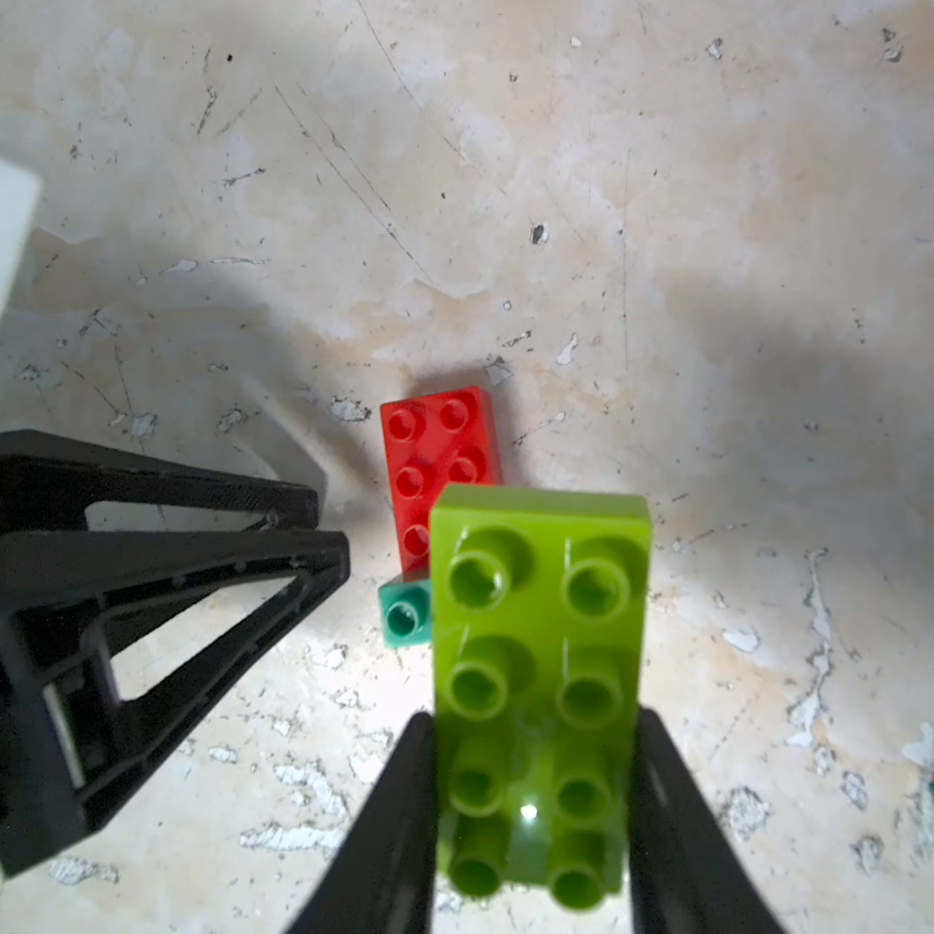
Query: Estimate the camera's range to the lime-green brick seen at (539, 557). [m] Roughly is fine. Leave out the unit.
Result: 0.08
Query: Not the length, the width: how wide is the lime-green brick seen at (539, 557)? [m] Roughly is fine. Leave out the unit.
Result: 0.03
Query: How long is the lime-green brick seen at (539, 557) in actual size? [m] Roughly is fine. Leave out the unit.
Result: 0.06
